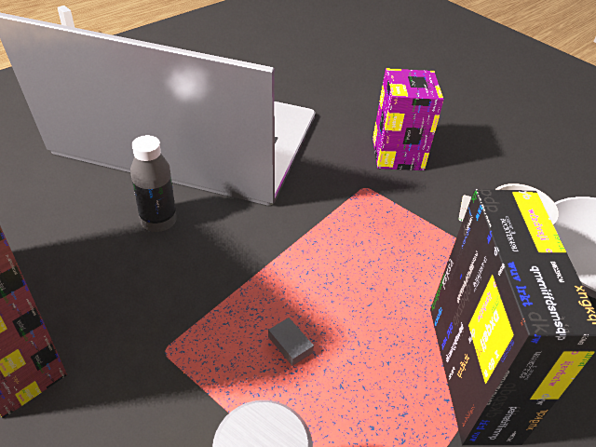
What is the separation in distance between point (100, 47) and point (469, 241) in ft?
1.464

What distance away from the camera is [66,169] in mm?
784

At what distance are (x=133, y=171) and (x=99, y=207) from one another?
0.113m

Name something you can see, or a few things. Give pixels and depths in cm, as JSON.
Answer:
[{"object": "block", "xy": [291, 341], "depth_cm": 59.1}, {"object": "laptop", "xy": [160, 100], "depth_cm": 66.4}, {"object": "bottle", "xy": [153, 185], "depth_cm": 65.7}]

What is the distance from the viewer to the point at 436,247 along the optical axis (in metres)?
0.717

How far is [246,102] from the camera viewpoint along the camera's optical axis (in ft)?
2.065

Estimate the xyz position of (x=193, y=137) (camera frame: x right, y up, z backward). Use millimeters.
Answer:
(-128, 105, -695)

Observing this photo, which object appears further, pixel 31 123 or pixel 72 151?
pixel 31 123

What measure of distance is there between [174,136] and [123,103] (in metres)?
0.071

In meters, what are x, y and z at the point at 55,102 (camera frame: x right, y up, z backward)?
(-0.307, 0.153, -0.720)

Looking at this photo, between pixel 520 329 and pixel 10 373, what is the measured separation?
0.432 metres

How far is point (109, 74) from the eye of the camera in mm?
657

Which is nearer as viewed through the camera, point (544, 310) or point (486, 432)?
point (544, 310)

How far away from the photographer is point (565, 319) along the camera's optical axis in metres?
0.416

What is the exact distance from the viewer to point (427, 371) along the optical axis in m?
0.591

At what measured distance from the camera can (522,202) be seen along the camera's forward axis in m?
0.506

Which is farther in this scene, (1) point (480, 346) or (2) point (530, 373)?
(1) point (480, 346)

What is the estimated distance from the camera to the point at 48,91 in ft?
2.321
